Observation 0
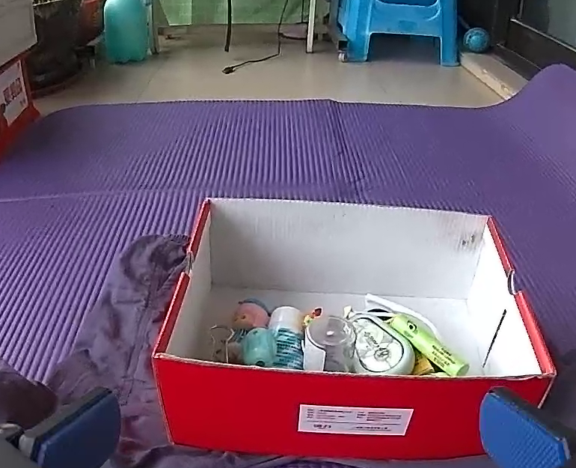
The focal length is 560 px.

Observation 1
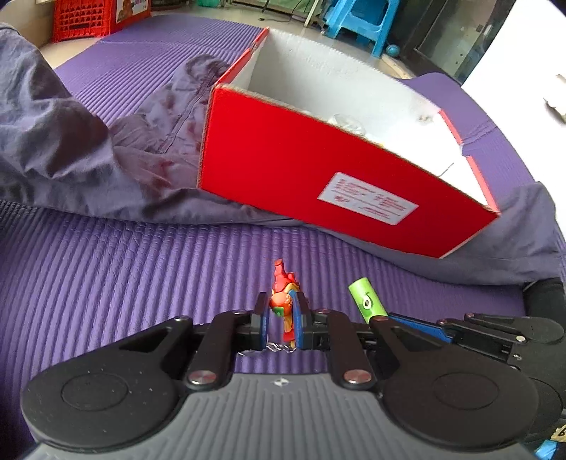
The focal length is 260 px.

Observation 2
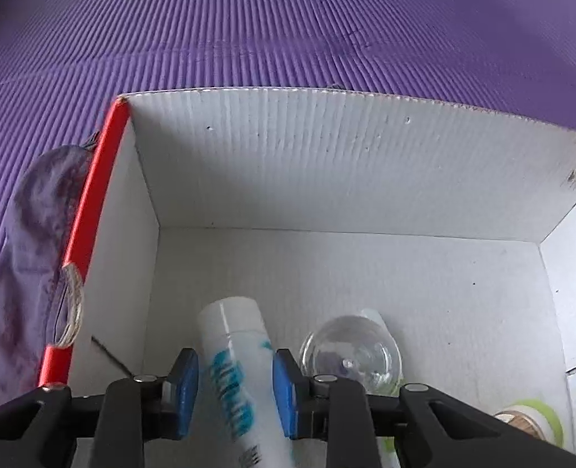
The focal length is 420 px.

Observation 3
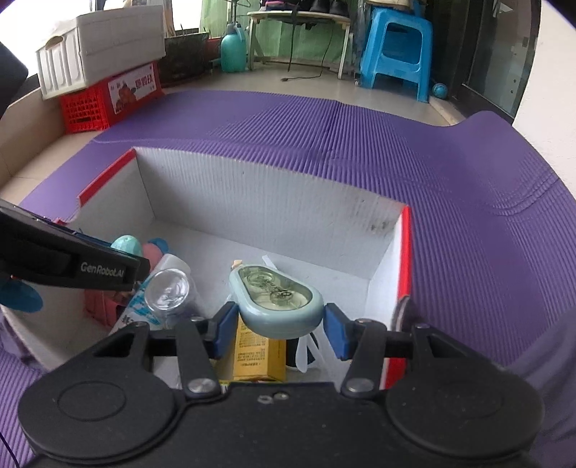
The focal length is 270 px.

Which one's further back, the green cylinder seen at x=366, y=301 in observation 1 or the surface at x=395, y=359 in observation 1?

the green cylinder seen at x=366, y=301 in observation 1

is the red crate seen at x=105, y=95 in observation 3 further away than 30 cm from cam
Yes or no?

yes

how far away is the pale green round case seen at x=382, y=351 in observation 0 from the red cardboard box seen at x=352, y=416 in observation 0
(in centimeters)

~9.1 cm

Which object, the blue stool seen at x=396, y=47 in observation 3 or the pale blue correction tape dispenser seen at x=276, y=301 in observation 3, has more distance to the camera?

the blue stool

